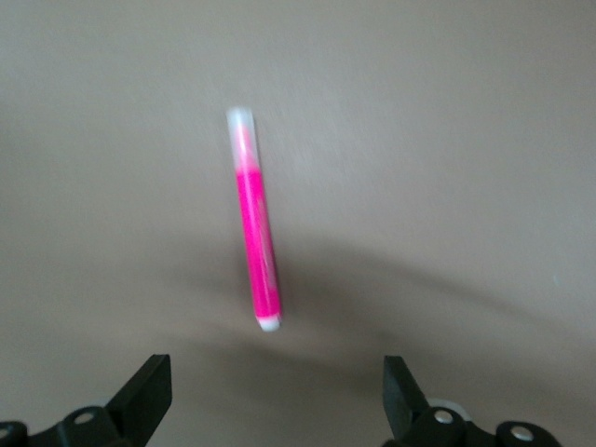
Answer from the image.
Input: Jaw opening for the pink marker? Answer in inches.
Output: 0.6 in
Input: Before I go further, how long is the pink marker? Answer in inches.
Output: 5.3 in
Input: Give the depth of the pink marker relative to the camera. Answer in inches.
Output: 8.4 in
